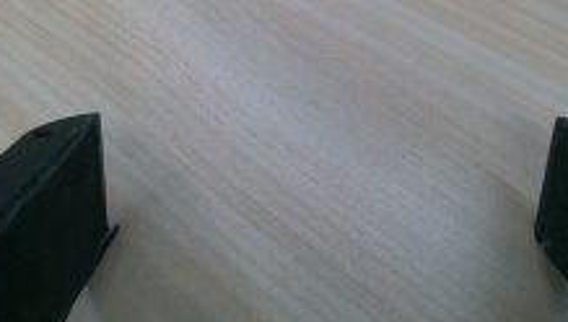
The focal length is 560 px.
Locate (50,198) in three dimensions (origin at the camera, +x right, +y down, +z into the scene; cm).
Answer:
(-3.1, 0.5, 7.5)

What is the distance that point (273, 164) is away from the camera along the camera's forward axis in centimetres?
13.4

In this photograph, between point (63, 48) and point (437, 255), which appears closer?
point (437, 255)

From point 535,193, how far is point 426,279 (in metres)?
0.033

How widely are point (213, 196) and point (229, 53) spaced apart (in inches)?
1.54

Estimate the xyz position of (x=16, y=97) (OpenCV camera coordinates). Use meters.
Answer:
(-0.069, -0.016, 0.141)

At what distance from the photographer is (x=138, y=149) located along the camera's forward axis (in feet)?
0.443

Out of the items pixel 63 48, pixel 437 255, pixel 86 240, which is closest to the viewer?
pixel 86 240

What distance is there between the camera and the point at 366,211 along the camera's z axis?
129 mm

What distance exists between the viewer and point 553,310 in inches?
4.81

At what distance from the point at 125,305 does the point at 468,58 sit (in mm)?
102

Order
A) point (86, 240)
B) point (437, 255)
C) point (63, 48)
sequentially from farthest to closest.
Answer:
point (63, 48), point (437, 255), point (86, 240)

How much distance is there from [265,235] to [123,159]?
39 millimetres

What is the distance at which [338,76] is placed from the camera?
5.62 inches

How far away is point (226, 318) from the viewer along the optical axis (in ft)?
0.396

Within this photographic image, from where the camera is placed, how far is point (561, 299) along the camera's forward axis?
4.85 inches

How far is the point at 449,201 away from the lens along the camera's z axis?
13.1 cm

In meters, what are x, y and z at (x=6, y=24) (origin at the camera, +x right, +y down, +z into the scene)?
(-0.077, -0.037, 0.149)

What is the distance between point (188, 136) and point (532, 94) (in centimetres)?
8.6

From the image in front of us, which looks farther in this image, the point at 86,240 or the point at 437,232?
the point at 437,232

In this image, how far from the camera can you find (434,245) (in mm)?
127

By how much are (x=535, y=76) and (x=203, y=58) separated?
0.085 m

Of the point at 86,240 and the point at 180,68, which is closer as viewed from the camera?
the point at 86,240
